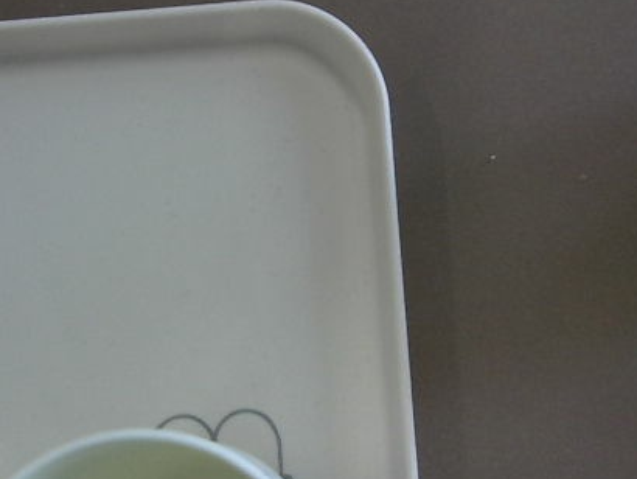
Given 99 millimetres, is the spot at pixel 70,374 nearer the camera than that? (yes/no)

No.

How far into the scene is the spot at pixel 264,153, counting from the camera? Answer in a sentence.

That's 220 millimetres.

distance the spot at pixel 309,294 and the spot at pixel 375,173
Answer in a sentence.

My estimate is 42 millimetres.

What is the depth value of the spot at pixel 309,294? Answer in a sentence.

That's 221 millimetres.

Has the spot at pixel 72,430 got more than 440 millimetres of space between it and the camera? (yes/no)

No.

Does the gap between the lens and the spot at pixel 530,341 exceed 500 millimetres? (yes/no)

No.

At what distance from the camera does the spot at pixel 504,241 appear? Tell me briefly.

Depth: 224 millimetres.

